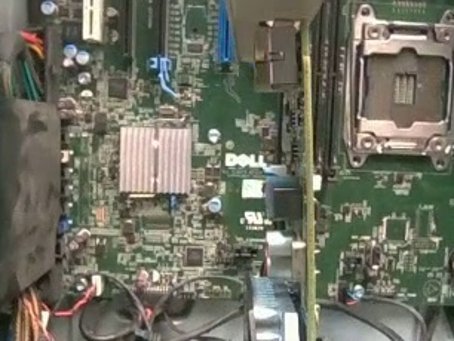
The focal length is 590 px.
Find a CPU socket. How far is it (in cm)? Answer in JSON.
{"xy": [404, 76], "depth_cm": 37.2}
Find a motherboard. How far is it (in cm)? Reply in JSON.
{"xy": [183, 135], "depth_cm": 36.7}
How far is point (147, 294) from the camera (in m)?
0.379
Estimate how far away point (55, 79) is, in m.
0.350
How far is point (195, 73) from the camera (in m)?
0.367
